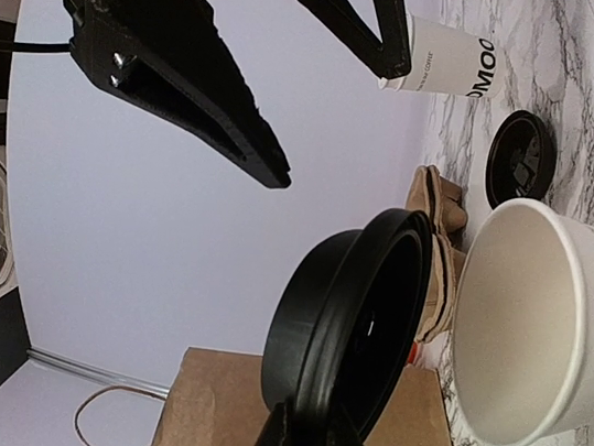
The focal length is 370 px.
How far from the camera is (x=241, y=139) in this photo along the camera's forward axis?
102 millimetres

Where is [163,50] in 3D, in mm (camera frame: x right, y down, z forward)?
(-31, -40, 76)

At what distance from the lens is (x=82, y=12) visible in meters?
0.076

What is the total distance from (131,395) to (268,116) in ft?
2.542

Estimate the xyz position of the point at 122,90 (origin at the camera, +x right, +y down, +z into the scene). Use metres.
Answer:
(-0.057, -0.043, 0.108)

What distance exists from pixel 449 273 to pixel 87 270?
31.74 inches

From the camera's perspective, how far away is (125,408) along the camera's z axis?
79.0cm

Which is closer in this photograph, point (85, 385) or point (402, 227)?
point (402, 227)

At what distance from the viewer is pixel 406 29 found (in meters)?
0.129

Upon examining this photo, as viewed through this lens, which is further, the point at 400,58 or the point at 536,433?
the point at 400,58

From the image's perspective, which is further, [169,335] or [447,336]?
[169,335]

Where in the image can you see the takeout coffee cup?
[541,327]

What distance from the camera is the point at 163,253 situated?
2.504 ft

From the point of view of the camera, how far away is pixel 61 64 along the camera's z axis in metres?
0.677

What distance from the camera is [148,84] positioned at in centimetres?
11.2

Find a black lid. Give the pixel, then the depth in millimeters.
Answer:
[348,327], 81 millimeters

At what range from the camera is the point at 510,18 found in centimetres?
30.5

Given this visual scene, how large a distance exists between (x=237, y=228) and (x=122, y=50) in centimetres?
65.7

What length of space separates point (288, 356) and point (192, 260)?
0.709 metres
